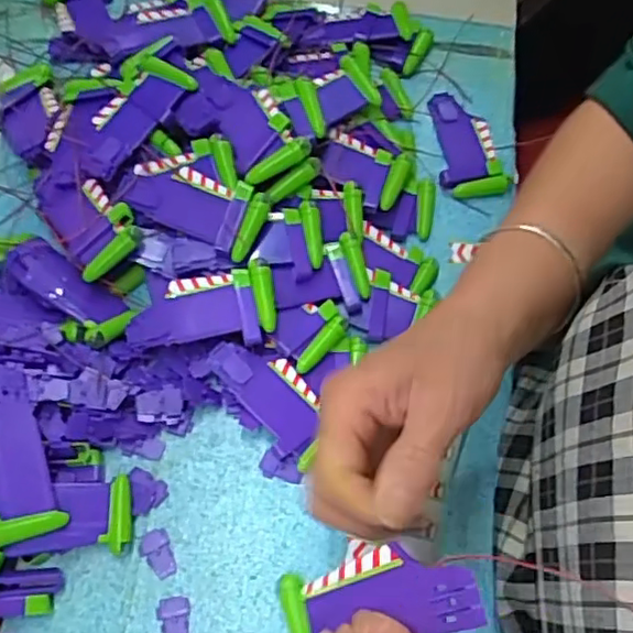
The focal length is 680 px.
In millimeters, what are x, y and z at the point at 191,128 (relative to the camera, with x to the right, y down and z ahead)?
(-79, -116, 448)

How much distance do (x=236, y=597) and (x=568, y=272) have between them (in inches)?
9.77

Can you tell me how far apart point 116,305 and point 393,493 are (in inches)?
9.46

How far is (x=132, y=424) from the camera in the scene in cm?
39.8

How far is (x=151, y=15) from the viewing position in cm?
51.8

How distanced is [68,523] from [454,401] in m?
0.224

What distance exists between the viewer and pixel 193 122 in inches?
17.64

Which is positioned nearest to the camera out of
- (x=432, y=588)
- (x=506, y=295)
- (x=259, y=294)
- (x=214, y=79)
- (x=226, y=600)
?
(x=432, y=588)

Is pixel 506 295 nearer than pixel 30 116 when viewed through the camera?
Yes

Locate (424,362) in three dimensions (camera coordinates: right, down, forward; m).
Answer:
(0.045, 0.020, 0.280)

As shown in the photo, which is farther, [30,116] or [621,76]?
[30,116]

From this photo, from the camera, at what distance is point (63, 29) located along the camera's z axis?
53.3 centimetres

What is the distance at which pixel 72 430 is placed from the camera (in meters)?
0.379

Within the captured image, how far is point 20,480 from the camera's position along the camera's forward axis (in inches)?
14.16

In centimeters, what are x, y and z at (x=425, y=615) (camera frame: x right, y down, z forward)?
(4.0, 11.0, 23.7)

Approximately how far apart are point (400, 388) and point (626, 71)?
0.824ft

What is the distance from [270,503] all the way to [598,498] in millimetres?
194

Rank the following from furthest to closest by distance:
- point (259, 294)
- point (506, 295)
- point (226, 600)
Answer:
point (259, 294)
point (226, 600)
point (506, 295)

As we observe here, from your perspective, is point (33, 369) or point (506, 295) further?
point (33, 369)

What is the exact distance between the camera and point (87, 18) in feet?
1.759

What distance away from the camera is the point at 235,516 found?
386mm

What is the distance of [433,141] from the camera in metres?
0.509

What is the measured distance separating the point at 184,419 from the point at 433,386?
0.189 m
